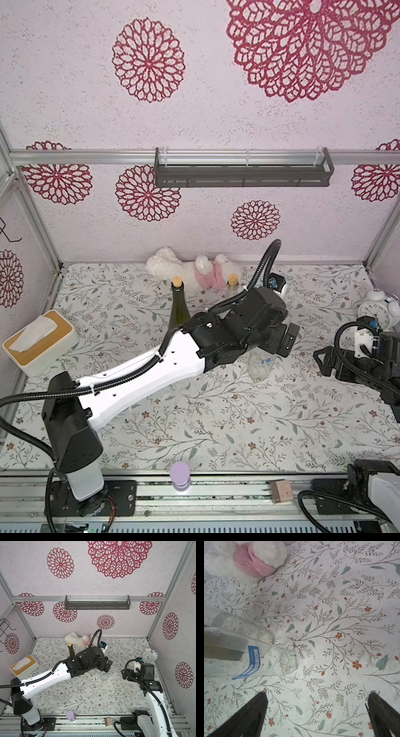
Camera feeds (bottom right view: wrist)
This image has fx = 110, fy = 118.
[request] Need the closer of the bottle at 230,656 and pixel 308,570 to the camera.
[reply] The bottle at 230,656 is closest.
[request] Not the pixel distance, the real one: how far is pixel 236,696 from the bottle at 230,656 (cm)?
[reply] 27.3 cm
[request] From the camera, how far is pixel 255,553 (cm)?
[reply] 36.7 cm or so.
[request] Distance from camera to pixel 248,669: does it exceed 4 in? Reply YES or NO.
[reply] YES
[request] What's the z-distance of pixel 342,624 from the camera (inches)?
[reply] 10.6 in, roughly.
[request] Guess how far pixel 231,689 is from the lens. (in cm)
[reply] Looks like 39.7 cm.
